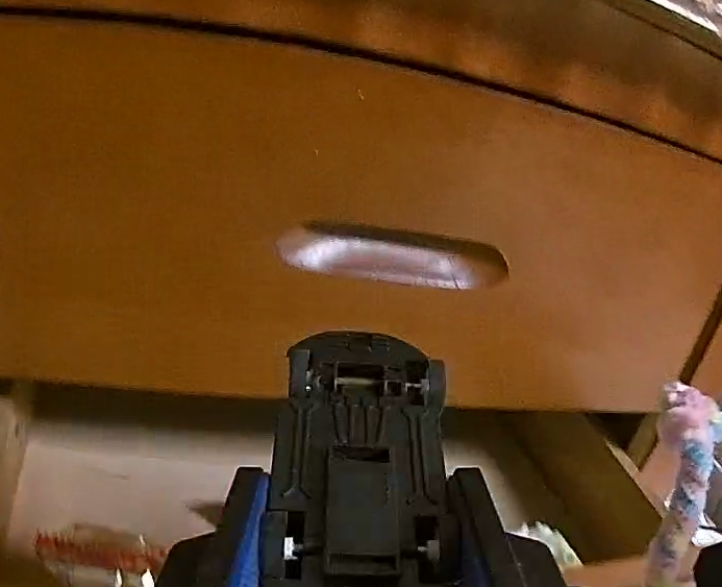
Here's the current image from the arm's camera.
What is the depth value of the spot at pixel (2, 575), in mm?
250

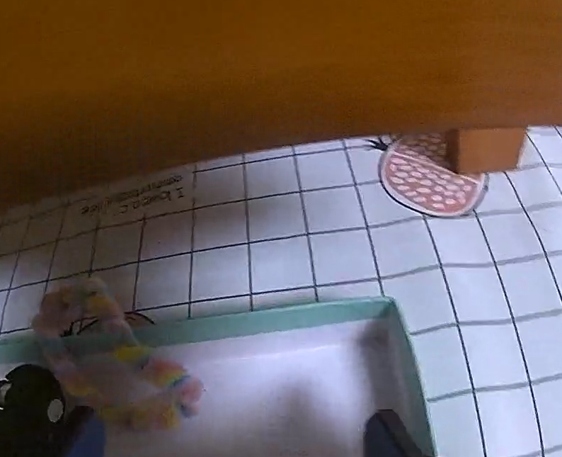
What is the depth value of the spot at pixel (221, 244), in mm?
213

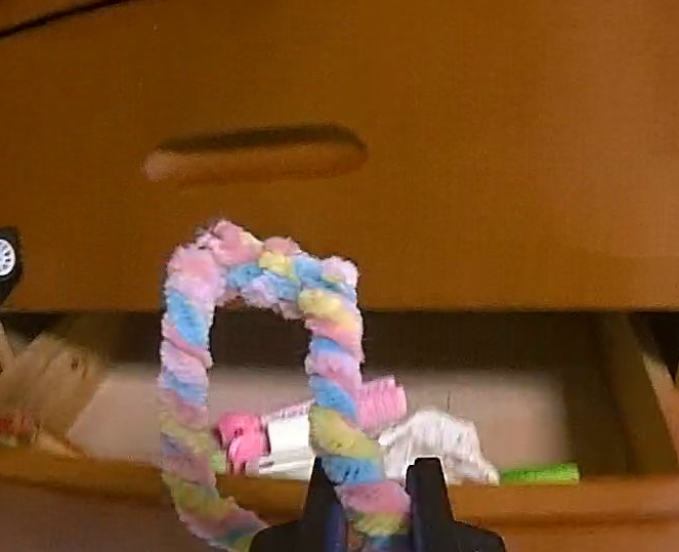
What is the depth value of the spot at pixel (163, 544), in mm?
200

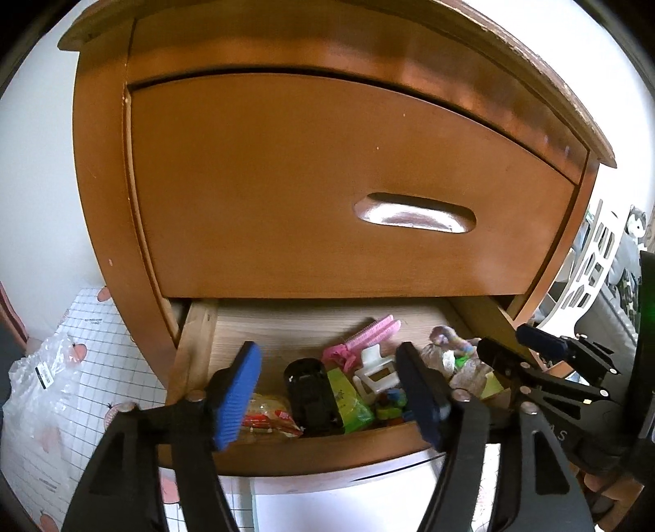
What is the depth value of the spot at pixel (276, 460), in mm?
94

